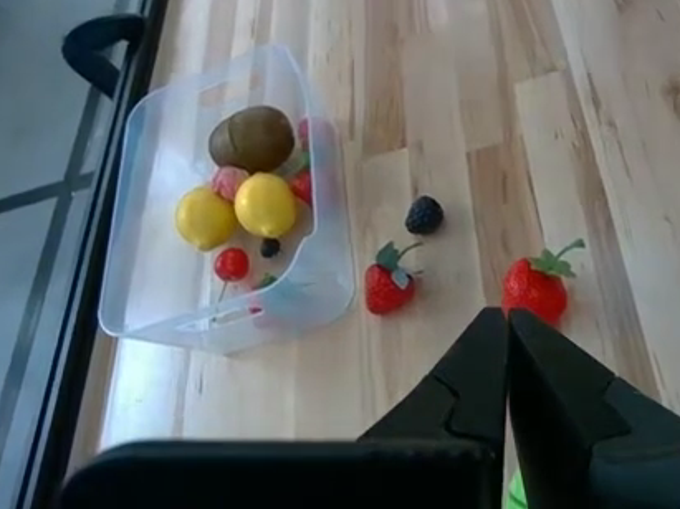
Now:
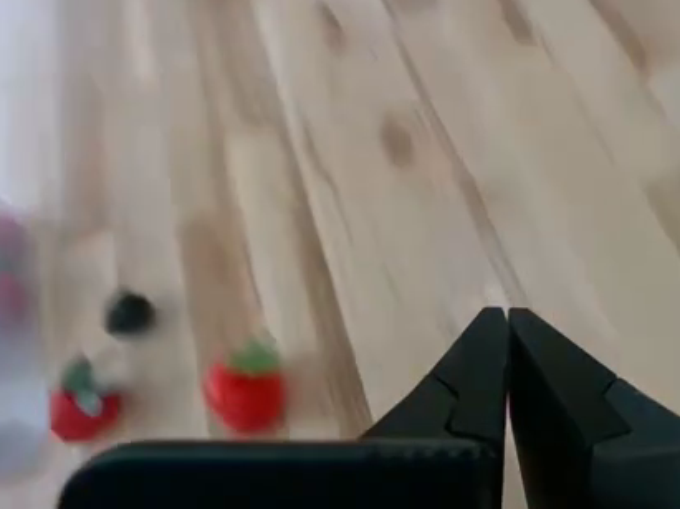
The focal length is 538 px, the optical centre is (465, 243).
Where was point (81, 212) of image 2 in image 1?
[383, 129]
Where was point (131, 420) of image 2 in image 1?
[423, 304]
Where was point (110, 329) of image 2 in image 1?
[410, 227]
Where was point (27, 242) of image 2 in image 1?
[338, 148]
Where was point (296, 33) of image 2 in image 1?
out of view
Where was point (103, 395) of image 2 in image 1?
[409, 277]
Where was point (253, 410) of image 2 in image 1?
[546, 309]
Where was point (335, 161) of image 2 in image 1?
[617, 109]
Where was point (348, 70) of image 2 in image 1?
[634, 29]
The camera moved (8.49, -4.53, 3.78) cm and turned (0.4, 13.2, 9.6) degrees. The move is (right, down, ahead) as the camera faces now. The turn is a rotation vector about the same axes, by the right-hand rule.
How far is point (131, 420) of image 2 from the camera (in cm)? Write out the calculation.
Same point in image 1: (423, 304)
Lens distortion: small
Without the rotation = (423, 304) rotated by (-0.4, -13.2, -9.6) degrees = (306, 328)
Parallax in x = 306 - 131 = 175 px
Pixels from centre = 306 - 465 = -159 px
Depth = (focal length · move right - pixels from centre · move ahead) / parallax = (538 · 8.49 - (-159) · 3.78) / 175 = (4567.62 - (-601.02)) / 175 = 5168.64 / 175 = 29.5 cm
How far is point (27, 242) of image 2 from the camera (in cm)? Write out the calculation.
Same point in image 1: (338, 148)
Lens distortion: too large to triangulate
Depth ≈ 35.0 cm
